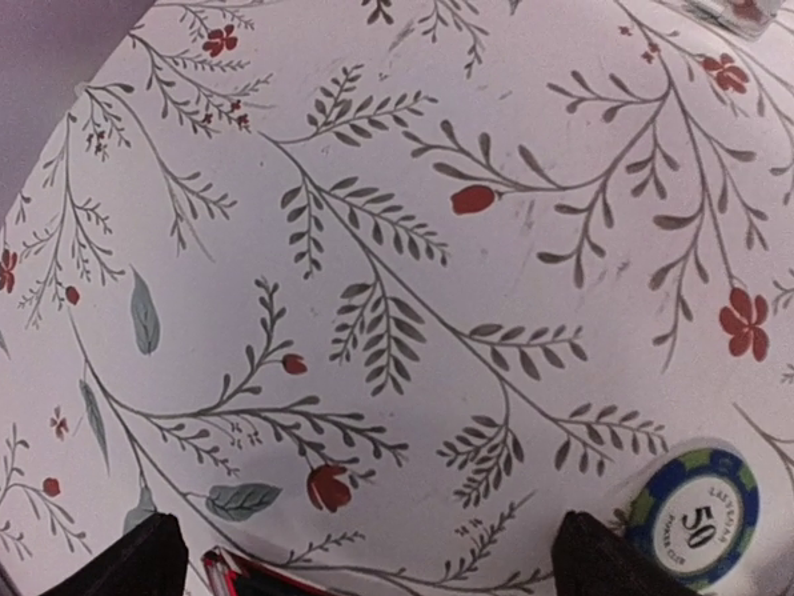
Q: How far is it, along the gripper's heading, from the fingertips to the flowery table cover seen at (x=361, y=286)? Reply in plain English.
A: Moving straight along its axis, the tool tip reaches the level of the flowery table cover seen at (x=361, y=286) after 1.6 inches.
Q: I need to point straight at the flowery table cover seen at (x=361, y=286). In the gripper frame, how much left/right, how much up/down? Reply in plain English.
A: To line the gripper up with the flowery table cover seen at (x=361, y=286) in its own frame, it should move 0.1 inches to the left and 1.8 inches up.
